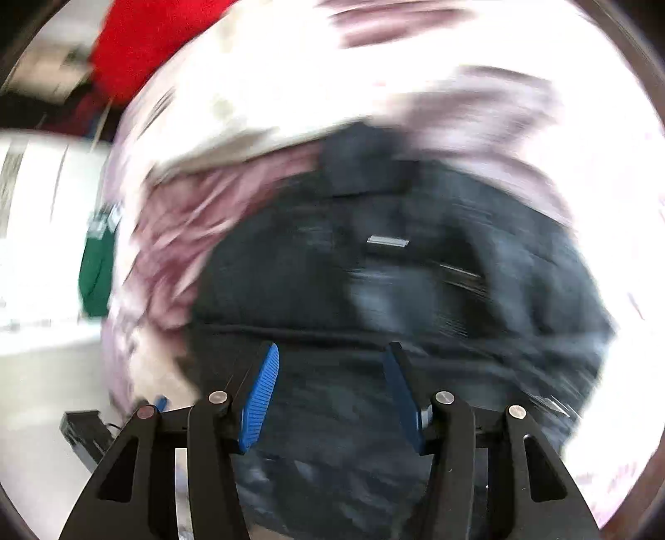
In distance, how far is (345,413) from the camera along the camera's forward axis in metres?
0.278

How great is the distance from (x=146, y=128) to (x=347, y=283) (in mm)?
599

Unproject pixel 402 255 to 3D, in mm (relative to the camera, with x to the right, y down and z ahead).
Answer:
(71, -28, 261)

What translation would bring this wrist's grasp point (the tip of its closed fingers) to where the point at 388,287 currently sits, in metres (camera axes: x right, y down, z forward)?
(0.056, -0.031, 0.136)

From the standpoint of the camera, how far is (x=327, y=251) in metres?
0.294

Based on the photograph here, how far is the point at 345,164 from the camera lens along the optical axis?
283 mm

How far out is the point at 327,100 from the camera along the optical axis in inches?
10.53

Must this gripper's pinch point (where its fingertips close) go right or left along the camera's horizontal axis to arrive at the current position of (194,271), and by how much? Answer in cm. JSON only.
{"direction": "left", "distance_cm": 23.8}

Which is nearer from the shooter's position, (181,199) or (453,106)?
(453,106)

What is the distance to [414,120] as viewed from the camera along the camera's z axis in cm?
24.7

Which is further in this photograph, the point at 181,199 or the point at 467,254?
the point at 181,199

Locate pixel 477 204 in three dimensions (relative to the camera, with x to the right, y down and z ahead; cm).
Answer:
(14.9, -8.1, 22.8)

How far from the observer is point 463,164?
0.753ft

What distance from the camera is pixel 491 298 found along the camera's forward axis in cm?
22.6

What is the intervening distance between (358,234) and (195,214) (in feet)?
0.989

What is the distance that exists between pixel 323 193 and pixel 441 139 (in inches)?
6.05

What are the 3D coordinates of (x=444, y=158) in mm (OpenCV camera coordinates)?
(119, -134, 237)

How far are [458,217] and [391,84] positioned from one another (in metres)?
0.199

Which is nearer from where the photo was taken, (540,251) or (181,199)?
(540,251)

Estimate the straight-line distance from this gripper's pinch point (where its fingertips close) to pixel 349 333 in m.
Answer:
0.154

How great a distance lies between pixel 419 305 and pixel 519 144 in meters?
0.230

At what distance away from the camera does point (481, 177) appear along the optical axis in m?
0.223

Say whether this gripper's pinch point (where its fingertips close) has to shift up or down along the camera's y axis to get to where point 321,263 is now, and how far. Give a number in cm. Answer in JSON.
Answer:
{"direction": "up", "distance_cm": 5.9}

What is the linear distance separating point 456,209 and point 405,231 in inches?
2.41

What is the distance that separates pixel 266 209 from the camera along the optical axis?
324 mm
